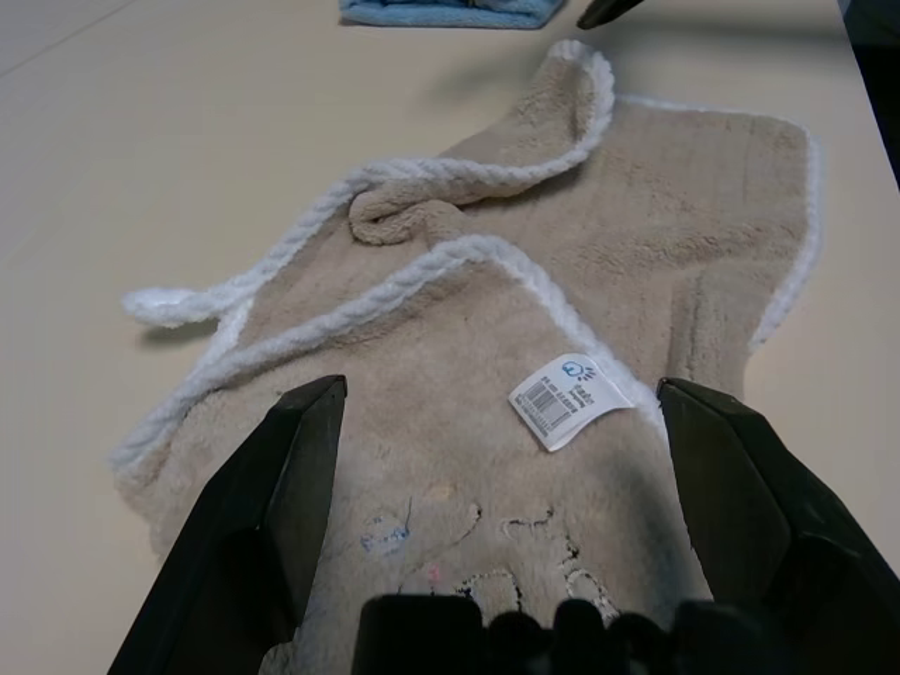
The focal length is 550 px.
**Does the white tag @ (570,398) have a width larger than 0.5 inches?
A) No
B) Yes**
B

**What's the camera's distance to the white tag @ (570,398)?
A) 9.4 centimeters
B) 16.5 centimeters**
B

